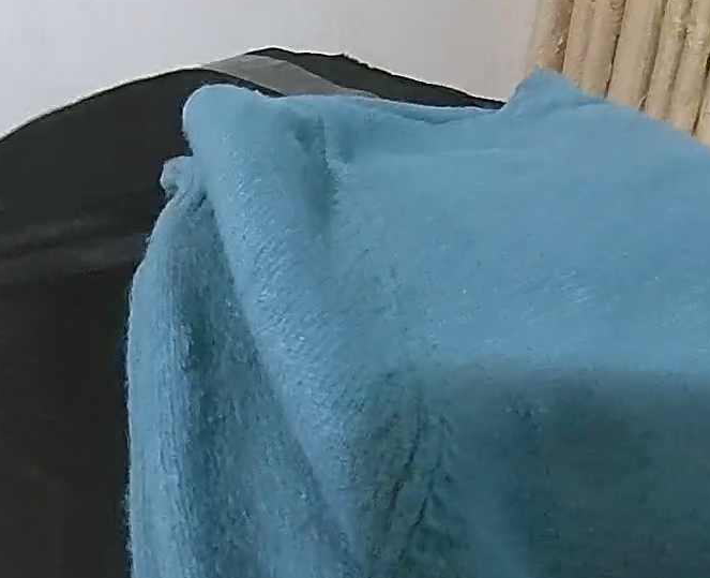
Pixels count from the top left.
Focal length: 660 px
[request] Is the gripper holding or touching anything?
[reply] No gripper can be seen in the photo, so there's no telling whether it is holding or touching anything.
[request] Find the real distance, not the image one, between the spot at (425, 308) and the spot at (531, 512).
[reply] 5.9 centimeters
[request] The spot at (199, 352) is how far from the spot at (663, 386)?
[reply] 11.3 centimeters
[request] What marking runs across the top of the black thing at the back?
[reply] A pale grey band runs across it.
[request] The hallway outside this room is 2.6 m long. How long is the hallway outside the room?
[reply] 2.6 m
[request] how far is the spot at (17, 26) from the blue fleece garment at pixel (509, 405) in real life
[reply] 82.5 centimeters
[request] Need the closer of the spot at (17, 26) and the blue fleece garment at pixel (509, 405) to the camera.
[reply] the blue fleece garment at pixel (509, 405)
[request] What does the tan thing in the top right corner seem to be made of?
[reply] It looks like it's made of bamboo or wooden sticks.
